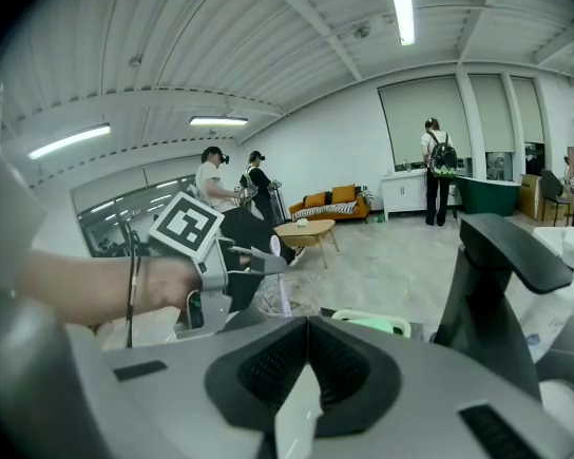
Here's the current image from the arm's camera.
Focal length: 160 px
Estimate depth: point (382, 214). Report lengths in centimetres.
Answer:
280 centimetres
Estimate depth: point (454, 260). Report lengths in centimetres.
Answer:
106 centimetres
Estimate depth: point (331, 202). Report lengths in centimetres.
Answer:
326 centimetres
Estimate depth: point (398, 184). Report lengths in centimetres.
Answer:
223 centimetres
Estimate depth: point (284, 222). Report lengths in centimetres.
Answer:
447 centimetres
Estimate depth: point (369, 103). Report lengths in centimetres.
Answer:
241 centimetres
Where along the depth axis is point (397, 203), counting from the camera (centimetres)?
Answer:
235 centimetres
